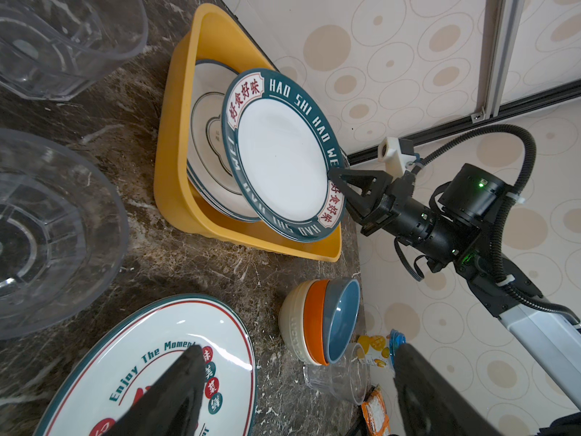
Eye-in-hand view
Question: Of the surface at (243,248) and the surface at (515,159), is the latter farther from the camera? Answer yes or no.
Answer: yes

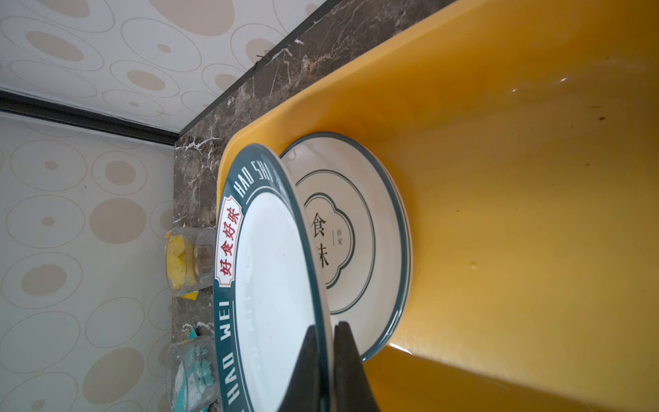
Question: Of the surface at (497,156) and the surface at (198,158), is the latter farther from the camera? Answer yes or no.
Answer: yes

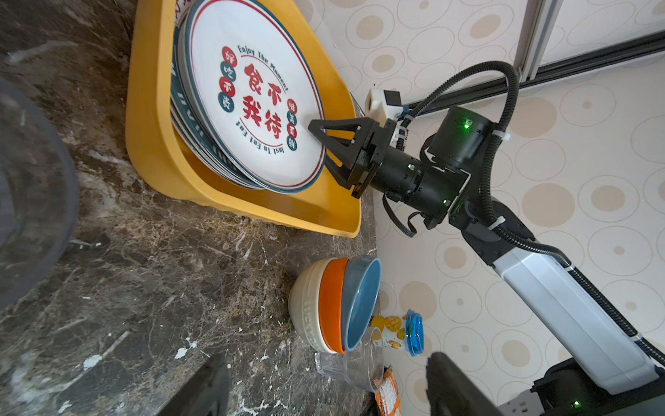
Question: Of the surface at (125,294) and the surface at (230,329), is the latter farther from the camera? Answer yes or no.
Answer: yes

